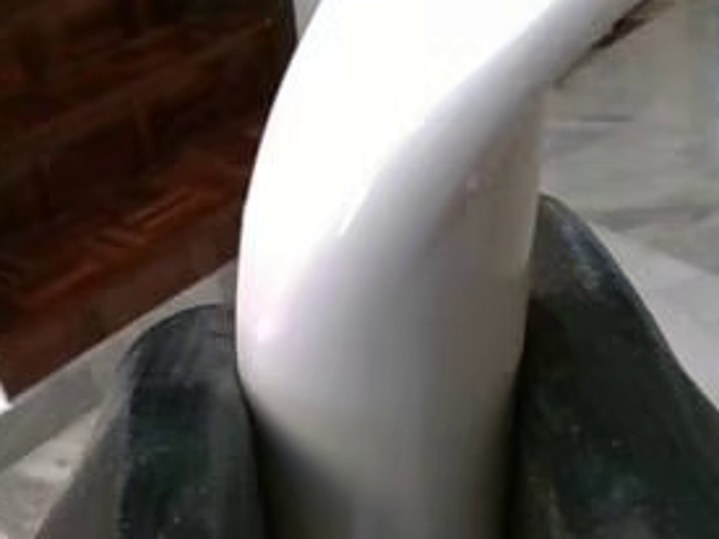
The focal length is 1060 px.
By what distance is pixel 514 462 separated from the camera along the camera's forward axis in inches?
3.03

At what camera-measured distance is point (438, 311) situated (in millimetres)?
66

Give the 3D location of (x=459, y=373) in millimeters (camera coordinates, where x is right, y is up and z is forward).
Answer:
(6, -7, 69)

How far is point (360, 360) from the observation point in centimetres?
6.8

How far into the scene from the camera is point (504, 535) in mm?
81

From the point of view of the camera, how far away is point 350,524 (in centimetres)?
7.7

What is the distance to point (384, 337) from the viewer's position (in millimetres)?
66

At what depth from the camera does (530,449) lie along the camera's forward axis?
73 mm

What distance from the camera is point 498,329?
0.228 ft

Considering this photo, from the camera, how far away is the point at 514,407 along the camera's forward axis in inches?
2.96
